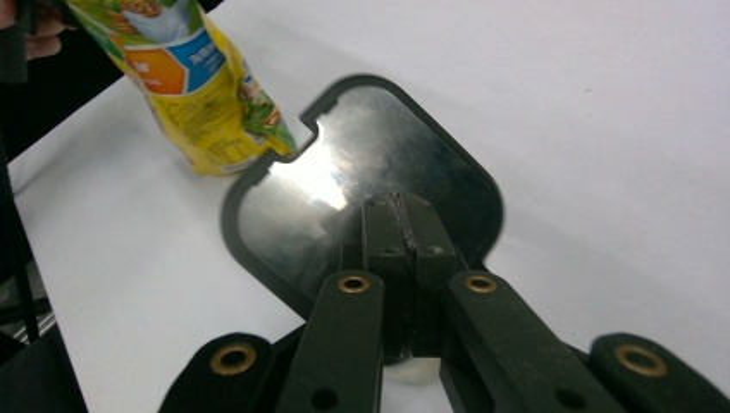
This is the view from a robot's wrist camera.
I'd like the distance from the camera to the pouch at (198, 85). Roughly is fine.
Looks like 22 cm.

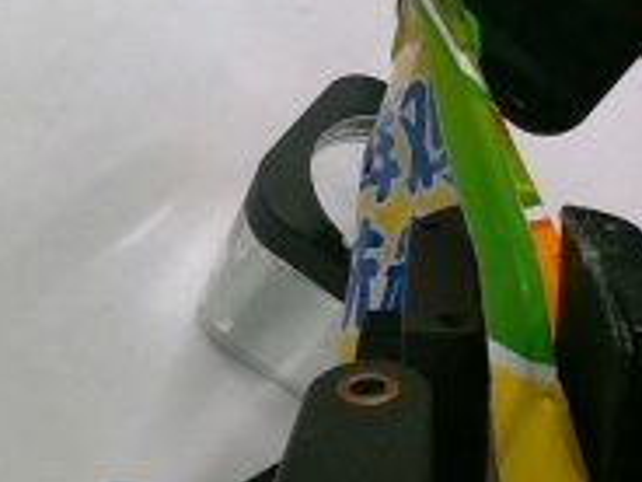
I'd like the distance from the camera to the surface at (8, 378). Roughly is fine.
Looks like 25 cm.

